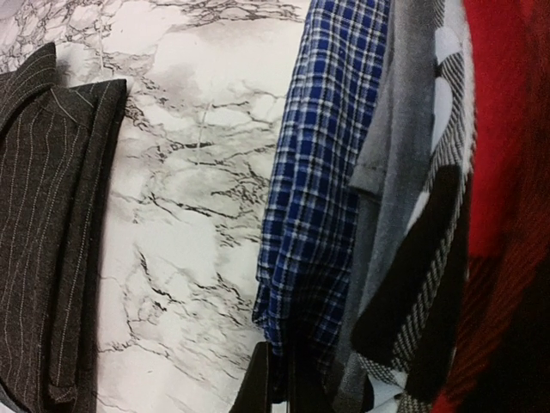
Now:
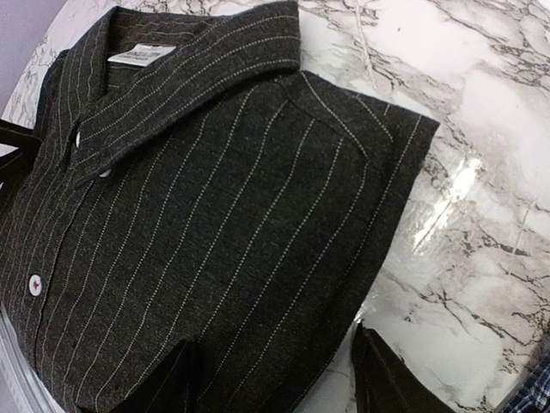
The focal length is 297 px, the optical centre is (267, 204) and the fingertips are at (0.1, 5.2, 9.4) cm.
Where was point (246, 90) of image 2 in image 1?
[21, 112]
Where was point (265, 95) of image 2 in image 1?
[29, 111]
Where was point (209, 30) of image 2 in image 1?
[6, 84]
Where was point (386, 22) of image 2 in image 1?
[115, 30]
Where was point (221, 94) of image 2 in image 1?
[10, 120]
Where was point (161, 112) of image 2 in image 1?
out of view
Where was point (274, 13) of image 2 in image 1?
[35, 58]
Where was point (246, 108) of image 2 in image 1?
[21, 123]
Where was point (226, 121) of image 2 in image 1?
[14, 134]
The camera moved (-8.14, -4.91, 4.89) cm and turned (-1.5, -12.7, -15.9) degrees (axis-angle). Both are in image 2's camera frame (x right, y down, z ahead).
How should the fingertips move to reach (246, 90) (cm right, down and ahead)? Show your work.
In image 1: (21, 112)
Lens distortion: too large to triangulate
Depth ≈ 9.6 cm
Right of the camera ≈ -0.7 cm
Down from the camera ≈ -3.9 cm
Offset = (right, down, depth) - fingertips = (-0.7, -3.9, 9.6) - (0.1, 5.2, 9.4) = (-0.8, -9.1, 0.2) cm
Would the fingertips close on that exact spot? no
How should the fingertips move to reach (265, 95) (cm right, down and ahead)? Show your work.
In image 1: (29, 111)
Lens distortion: too large to triangulate
Depth ≈ 9.5 cm
Right of the camera = (x - centre x) × depth / focal length = (265 - 267) × 9.5 / 297 = -0.1 cm
Down from the camera = (y - centre y) × depth / focal length = (95 - 204) × 9.5 / 297 = -3.5 cm
Offset = (right, down, depth) - fingertips = (-0.1, -3.5, 9.5) - (0.1, 5.2, 9.4) = (-0.2, -8.7, 0.1) cm
Would the fingertips close on that exact spot? no
